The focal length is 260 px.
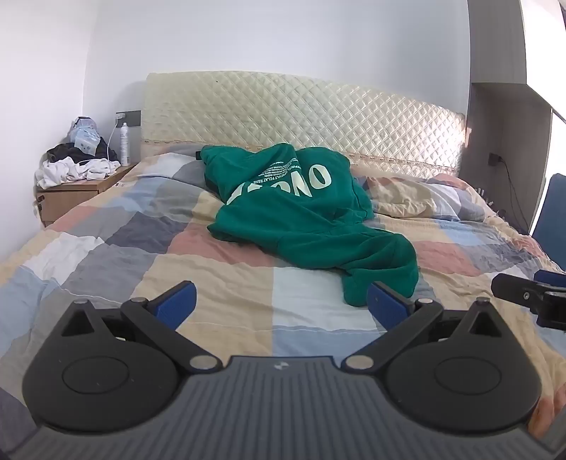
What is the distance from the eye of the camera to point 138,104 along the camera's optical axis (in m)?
1.26

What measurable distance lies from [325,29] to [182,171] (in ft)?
3.68

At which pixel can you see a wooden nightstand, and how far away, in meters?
[71, 197], 0.970 meters

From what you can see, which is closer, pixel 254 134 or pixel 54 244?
pixel 54 244

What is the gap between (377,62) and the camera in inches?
51.81

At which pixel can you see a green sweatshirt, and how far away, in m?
(304, 215), 0.715 m

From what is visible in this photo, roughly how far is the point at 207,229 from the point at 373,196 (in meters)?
0.68

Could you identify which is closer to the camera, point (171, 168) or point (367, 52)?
point (171, 168)

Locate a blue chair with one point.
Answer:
[552,219]

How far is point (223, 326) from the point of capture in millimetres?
418

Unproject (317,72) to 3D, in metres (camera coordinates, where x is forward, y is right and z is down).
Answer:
(1.315, 0.192, -0.849)

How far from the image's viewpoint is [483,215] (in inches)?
40.28

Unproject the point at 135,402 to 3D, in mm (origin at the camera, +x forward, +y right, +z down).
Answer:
(42, -32, 39)

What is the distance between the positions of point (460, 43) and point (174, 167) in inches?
79.30

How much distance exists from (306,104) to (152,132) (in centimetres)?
82.2

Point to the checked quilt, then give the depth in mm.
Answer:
(220, 283), 518 mm

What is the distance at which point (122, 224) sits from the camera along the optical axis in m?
0.70

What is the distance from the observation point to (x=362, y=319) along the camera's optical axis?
45.6 cm

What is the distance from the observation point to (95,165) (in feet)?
3.48

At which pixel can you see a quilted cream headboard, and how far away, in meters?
(300, 116), 1.300 meters

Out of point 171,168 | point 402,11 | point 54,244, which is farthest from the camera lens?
point 402,11

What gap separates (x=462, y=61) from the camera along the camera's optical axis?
1306 millimetres
